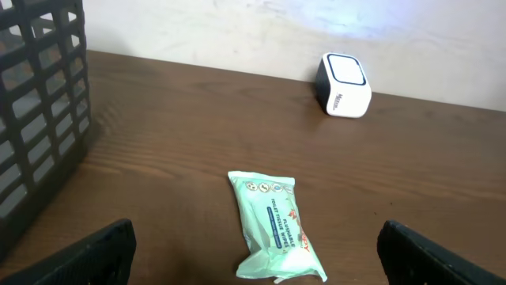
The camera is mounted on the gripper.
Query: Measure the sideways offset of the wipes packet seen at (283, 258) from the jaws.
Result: 2.6 centimetres right.
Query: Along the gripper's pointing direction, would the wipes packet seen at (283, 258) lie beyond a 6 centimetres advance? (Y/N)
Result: Y.
